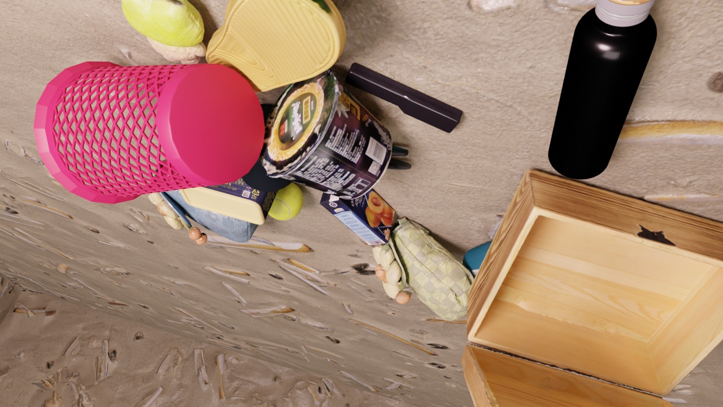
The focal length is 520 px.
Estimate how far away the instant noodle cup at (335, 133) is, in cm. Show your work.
Edge pixels: (264, 138), (391, 139)
True size ≈ 14.9 cm
Size in pixels = √((391 - 264)² + (139 - 138)²) = 127 px
Depth = focal length · true size / size in pixels = 520 · 14.9 / 127 = 61.0 cm
